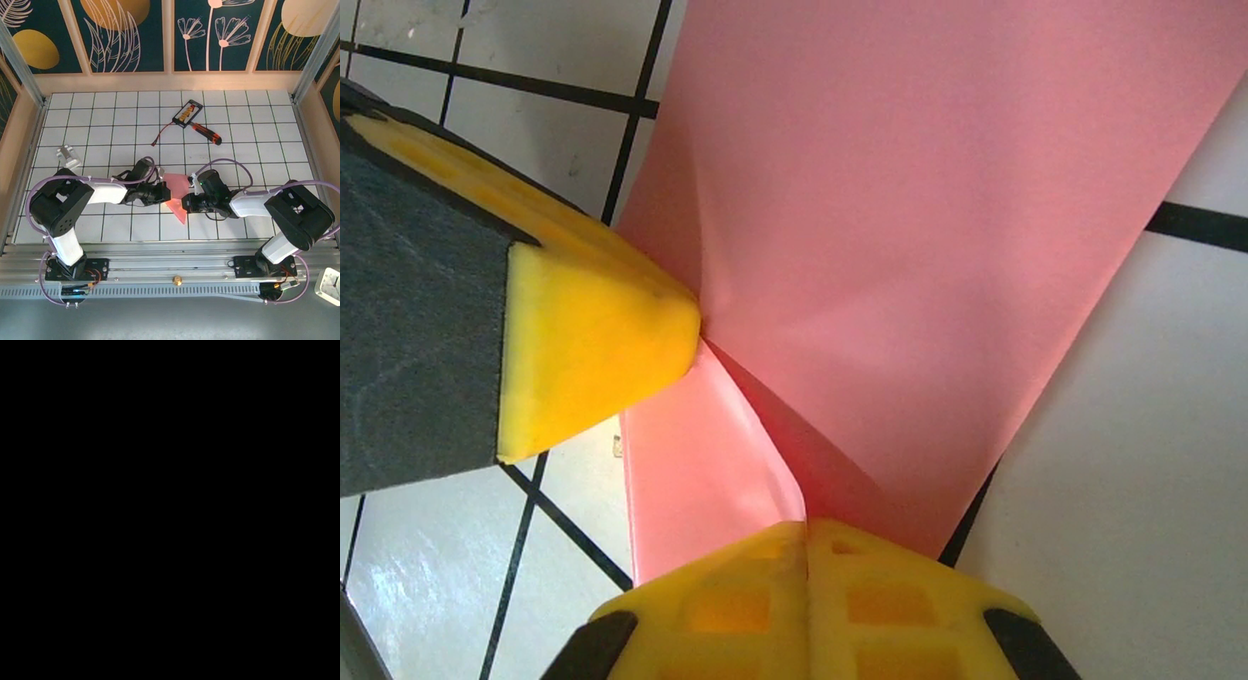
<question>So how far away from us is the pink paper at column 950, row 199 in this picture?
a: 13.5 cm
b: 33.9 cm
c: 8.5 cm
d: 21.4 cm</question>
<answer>c</answer>
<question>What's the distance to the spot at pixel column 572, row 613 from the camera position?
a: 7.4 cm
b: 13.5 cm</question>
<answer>b</answer>
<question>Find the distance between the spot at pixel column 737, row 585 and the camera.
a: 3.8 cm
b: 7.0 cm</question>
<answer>b</answer>
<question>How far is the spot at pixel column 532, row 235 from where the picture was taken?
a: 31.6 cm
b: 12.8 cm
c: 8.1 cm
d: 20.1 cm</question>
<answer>c</answer>
